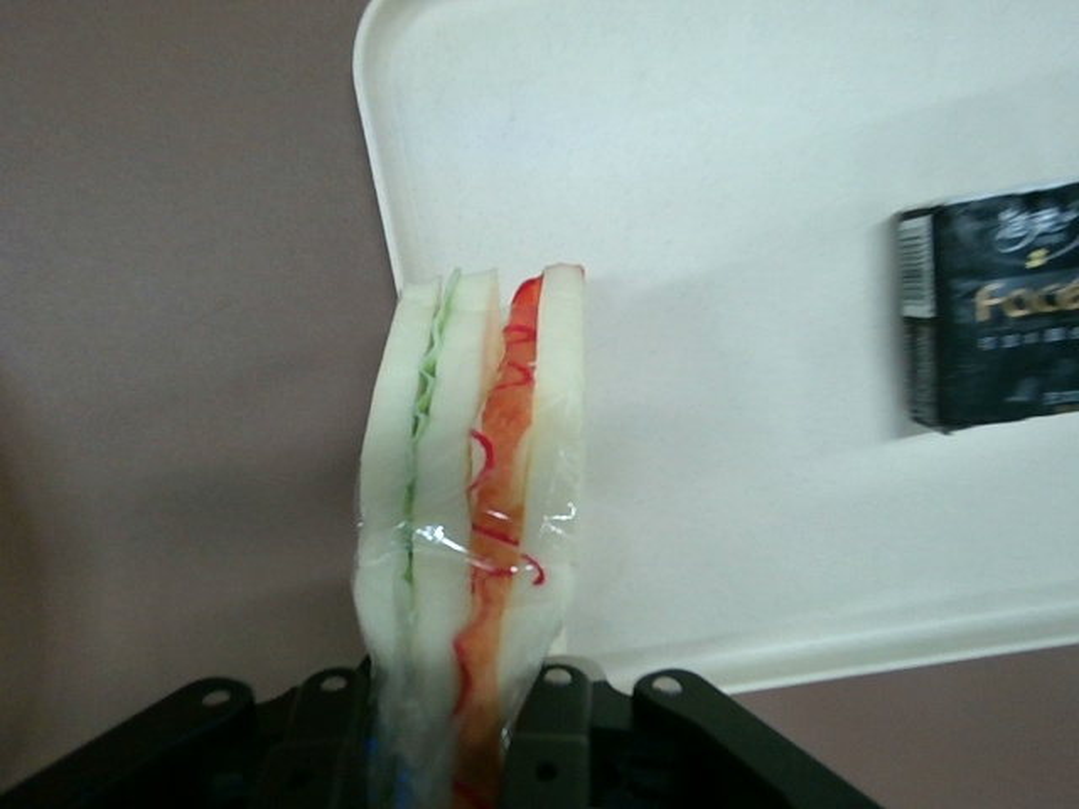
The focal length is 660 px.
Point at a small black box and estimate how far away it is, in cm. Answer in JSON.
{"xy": [987, 262], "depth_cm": 19.7}
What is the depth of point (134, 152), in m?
0.225
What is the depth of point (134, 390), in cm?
24.1
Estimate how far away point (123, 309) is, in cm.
23.5
